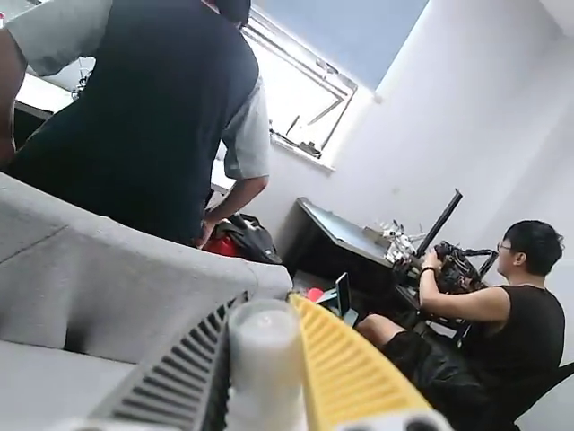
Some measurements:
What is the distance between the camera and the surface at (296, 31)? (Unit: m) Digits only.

2.33

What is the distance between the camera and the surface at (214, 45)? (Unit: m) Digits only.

0.74

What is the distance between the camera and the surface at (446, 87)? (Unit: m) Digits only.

2.81

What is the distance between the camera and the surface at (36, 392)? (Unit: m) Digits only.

0.42

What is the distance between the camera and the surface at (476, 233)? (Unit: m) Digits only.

3.00

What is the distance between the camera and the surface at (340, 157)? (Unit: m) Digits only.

2.76

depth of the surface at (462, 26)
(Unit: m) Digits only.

2.68

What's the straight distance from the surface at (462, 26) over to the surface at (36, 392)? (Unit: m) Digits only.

3.03

